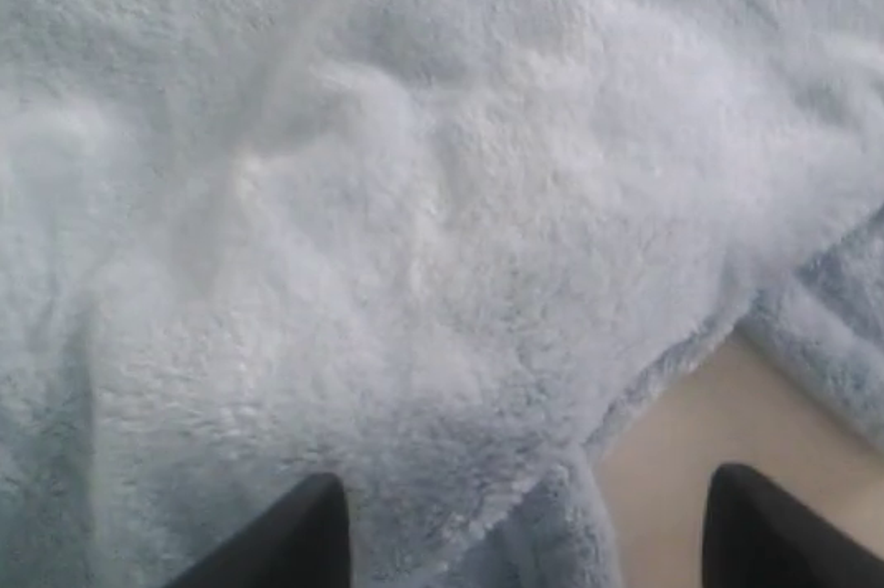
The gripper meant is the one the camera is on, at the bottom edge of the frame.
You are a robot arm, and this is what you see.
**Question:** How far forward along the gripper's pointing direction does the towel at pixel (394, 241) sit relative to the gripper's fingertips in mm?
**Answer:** 48 millimetres

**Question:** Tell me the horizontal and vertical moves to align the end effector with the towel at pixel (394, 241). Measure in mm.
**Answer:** left 26 millimetres and up 38 millimetres

